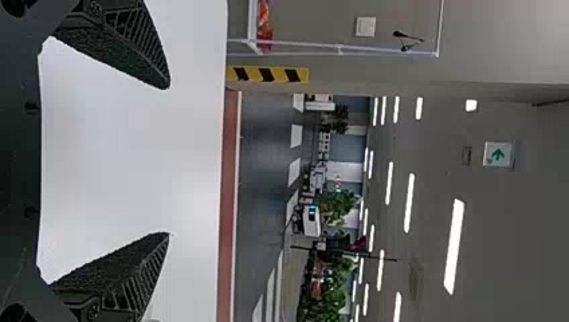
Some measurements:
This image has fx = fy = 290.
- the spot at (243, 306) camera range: 3.85 m
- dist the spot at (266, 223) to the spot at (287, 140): 2.14 m
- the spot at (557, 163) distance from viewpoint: 2.19 m
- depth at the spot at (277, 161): 5.37 m
